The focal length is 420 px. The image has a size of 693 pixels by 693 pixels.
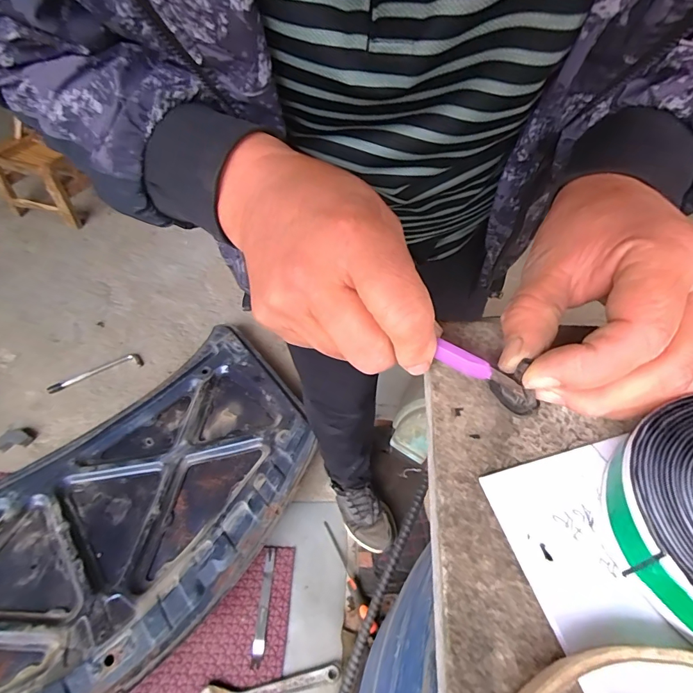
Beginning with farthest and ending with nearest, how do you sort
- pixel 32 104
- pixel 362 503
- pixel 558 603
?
pixel 362 503 → pixel 32 104 → pixel 558 603

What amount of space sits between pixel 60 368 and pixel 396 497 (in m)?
1.226

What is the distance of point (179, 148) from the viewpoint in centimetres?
24.3

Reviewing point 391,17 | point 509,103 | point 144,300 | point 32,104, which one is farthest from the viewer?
point 144,300

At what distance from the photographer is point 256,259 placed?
21.3 cm

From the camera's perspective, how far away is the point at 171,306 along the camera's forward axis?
174.9 cm

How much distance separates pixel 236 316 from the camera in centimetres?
171.9

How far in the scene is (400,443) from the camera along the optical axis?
41.80 inches

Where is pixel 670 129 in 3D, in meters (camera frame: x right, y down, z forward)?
(0.185, -0.124, 0.239)

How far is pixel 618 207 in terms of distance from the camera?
0.192 m

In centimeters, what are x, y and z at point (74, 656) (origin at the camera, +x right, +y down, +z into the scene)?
(-54.7, 62.4, 84.1)

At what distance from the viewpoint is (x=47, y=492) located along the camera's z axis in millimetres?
1119

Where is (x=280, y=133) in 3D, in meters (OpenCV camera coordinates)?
(-0.041, -0.130, 0.256)

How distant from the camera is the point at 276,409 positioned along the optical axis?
1.249 metres

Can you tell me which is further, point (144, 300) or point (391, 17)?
point (144, 300)

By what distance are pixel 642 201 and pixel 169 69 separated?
27.3 centimetres

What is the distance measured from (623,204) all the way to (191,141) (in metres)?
0.227

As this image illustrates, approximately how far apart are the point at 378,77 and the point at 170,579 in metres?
1.070

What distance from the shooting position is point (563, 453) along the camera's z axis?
0.609ft

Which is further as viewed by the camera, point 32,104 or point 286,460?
point 286,460

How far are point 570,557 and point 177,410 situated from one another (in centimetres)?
130.8

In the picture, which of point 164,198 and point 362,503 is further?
point 362,503

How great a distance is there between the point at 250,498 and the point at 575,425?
3.252 feet
